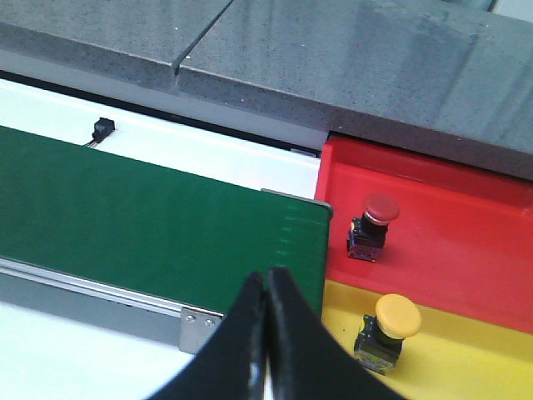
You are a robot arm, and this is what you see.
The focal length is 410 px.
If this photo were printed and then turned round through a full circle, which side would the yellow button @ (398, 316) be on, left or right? right
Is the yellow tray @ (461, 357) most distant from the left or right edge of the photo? left
